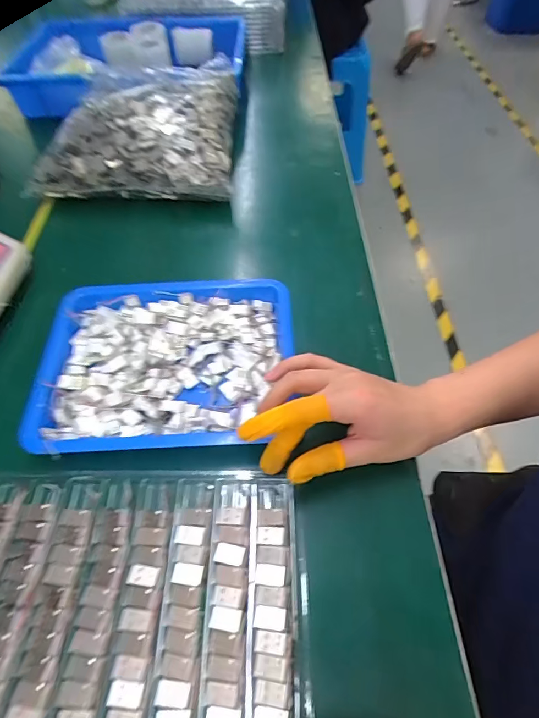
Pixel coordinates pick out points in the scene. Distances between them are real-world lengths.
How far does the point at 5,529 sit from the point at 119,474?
82mm

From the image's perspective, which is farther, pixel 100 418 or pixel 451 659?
pixel 100 418

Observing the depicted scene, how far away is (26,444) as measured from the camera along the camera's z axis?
31.3 cm

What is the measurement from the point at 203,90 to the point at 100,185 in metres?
0.18

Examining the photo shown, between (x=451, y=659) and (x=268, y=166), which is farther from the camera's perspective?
(x=268, y=166)

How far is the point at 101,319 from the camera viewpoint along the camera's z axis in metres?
0.40

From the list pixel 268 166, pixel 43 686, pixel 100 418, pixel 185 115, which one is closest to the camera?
pixel 43 686

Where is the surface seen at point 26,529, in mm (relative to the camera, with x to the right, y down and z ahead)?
(-173, 121, 295)

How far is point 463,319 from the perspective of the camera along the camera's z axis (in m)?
2.64

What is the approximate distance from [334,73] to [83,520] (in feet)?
5.80

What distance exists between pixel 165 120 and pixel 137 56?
0.982 feet

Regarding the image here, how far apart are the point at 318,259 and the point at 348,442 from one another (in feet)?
0.81

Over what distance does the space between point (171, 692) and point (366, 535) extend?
0.517 feet

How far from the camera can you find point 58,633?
0.846 ft

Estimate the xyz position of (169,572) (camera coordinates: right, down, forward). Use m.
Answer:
(-0.067, 0.143, 0.278)

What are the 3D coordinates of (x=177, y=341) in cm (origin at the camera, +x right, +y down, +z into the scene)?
(-8.5, -1.7, 38.4)

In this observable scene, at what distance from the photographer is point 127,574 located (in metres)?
0.28

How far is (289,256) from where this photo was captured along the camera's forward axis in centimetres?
48.7

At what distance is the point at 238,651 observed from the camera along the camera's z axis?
0.823 feet

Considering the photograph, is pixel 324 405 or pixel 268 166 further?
pixel 268 166

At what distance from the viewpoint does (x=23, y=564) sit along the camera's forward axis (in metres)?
0.28

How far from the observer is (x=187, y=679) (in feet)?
0.81

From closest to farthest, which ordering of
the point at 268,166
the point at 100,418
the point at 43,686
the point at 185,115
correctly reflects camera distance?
1. the point at 43,686
2. the point at 100,418
3. the point at 185,115
4. the point at 268,166
